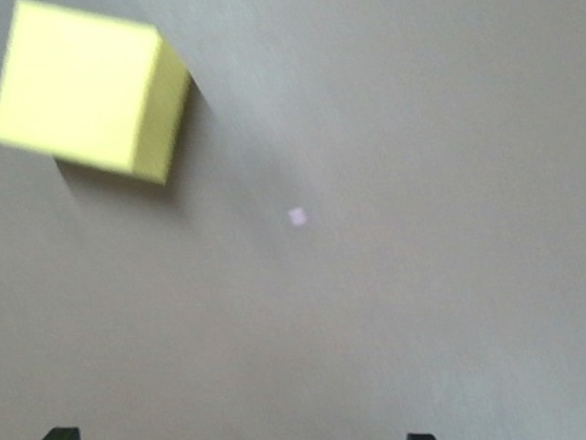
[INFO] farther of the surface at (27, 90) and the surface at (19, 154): The surface at (19, 154)
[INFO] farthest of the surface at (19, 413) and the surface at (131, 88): The surface at (19, 413)
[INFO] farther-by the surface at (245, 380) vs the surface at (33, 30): 0.05 m
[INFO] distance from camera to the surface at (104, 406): 0.29 m
